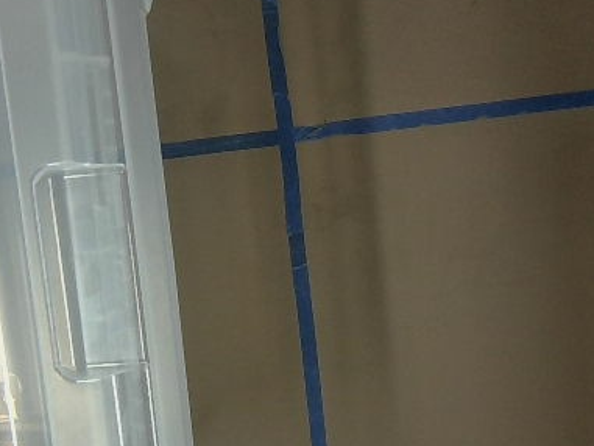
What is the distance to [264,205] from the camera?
466 mm

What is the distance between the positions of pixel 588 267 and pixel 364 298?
0.14 metres

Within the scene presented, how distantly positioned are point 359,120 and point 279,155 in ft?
0.18

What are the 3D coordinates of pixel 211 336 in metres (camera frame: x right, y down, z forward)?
(-0.056, 0.074, 0.472)

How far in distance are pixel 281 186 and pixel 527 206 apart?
15.7 centimetres

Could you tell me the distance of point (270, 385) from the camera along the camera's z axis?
47.7cm

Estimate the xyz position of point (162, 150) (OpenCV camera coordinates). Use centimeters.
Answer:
(-8.5, -4.6, 45.9)

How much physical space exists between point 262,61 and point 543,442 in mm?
310

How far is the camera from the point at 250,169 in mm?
463

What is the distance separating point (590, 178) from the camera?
47.4 centimetres

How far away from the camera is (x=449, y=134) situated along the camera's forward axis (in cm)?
46.7

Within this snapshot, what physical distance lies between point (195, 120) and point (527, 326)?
0.25 meters

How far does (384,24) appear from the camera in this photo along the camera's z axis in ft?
1.50

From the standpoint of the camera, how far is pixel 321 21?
457 millimetres

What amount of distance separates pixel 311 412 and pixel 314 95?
20.7cm

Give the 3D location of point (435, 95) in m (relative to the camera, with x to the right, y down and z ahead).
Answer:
(0.086, -0.079, 0.464)

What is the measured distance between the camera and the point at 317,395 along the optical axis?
47.9cm

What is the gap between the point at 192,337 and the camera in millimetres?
471
